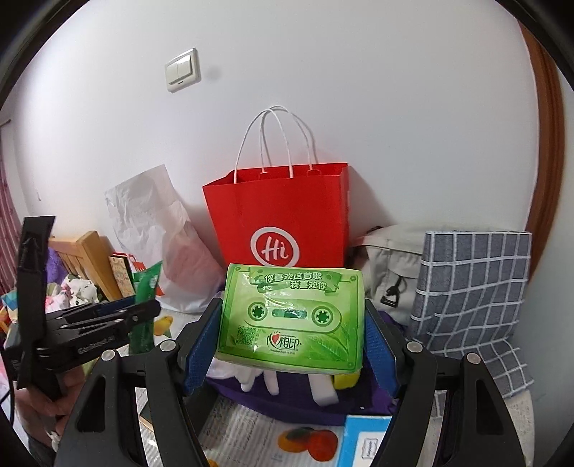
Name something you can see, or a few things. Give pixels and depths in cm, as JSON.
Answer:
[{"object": "green tissue pack", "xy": [292, 316], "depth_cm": 10.0}, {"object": "checked grey cloth", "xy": [474, 295], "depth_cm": 25.3}]

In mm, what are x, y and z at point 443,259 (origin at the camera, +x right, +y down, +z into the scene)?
(209, 20, 252)

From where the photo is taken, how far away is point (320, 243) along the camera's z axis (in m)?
0.343

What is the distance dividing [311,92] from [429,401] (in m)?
0.418

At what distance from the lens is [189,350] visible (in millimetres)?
68

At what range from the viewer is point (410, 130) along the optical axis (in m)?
0.312

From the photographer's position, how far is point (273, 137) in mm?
379

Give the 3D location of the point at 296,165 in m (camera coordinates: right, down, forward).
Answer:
(0.008, -0.147, 0.394)

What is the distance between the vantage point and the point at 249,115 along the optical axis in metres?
0.364

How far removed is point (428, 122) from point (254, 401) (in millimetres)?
534

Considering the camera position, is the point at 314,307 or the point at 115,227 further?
the point at 115,227

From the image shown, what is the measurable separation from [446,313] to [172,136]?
647 millimetres

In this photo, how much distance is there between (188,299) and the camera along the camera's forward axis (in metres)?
0.418

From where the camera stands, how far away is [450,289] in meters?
0.254

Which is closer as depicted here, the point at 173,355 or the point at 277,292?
the point at 173,355

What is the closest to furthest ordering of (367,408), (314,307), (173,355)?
1. (173,355)
2. (314,307)
3. (367,408)

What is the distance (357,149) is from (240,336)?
0.365m

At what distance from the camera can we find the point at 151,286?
203 millimetres
